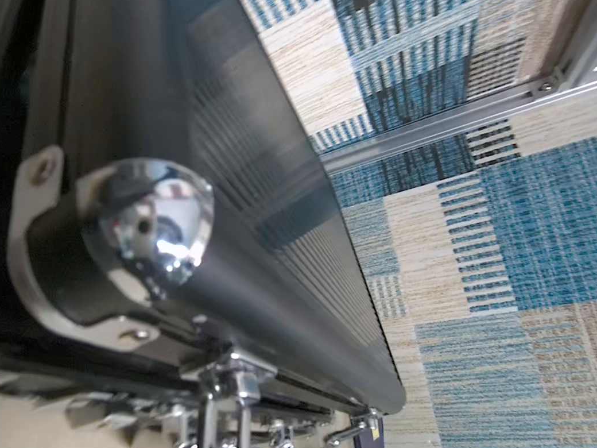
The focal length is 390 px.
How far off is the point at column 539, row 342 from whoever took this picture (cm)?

63.1cm

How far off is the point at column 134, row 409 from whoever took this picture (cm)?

12.1cm

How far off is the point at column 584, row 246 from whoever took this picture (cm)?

64.0cm

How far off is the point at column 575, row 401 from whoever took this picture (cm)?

60.5cm

